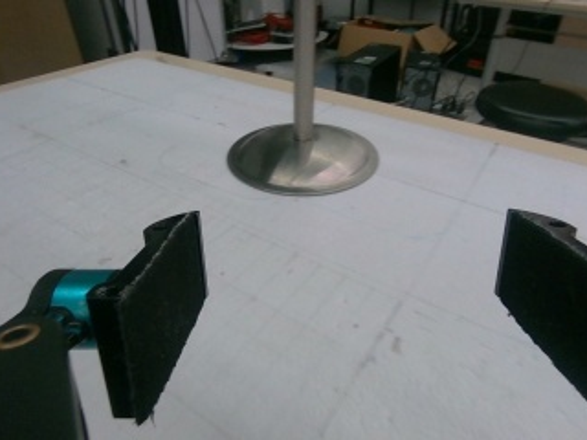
Measured from the camera, pixel <454, 411> is 0.19 m away.
In the depth comparison of pixel <307, 385> and pixel <224, 116>, the closer one is pixel <307, 385>.
Pixel <409, 103> has a depth from the camera of 1.85 m.
The distance from the camera to pixel <582, 35> comes out to 1.85 m.
Relative to the camera, pixel <184, 160> sits at a depth of 0.39 m.
The distance between the lens and pixel <409, 162> is 0.38 m.
From pixel <224, 116> to pixel <582, 35> it is 2.15 m.
